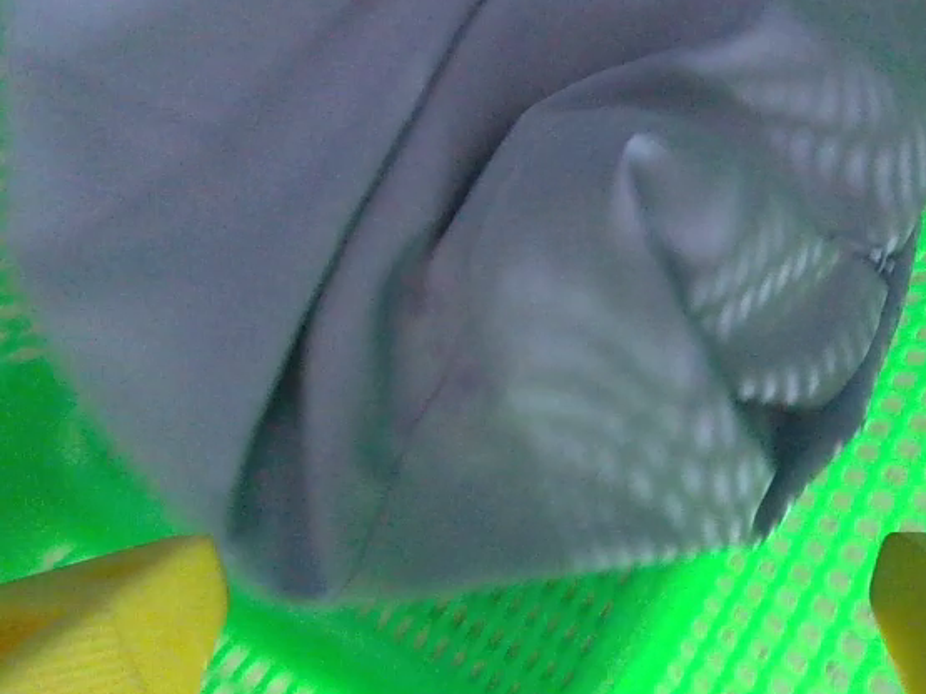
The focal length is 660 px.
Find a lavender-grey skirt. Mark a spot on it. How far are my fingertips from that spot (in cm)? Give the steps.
Where the fingertips would meet: at (546, 567), depth ≈ 9.3 cm
Lavender-grey skirt: at (468, 252), depth ≈ 15.7 cm
Forward = object depth - fingertip depth = 15.7 - 9.3 = 6.4 cm
Right of the fingertips ≈ -1.8 cm
Down from the fingertips ≈ -5.2 cm
Distance = √(forward² + right² + down²) = √(6.4² + (-1.8)² + (-5.2)²) = 8.4 cm
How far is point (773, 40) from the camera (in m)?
0.16
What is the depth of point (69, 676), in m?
0.07
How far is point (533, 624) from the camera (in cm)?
19.7
